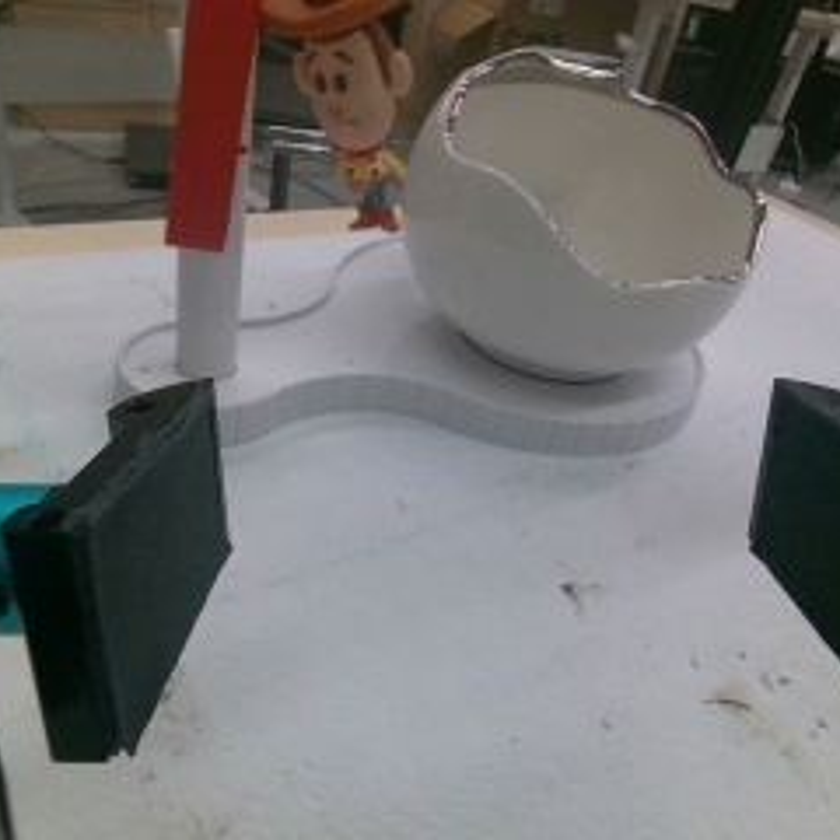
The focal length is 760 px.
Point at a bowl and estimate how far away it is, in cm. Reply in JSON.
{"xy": [593, 211], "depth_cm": 33.0}
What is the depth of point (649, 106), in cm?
31.1
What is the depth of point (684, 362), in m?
0.33
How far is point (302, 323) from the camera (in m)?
0.29
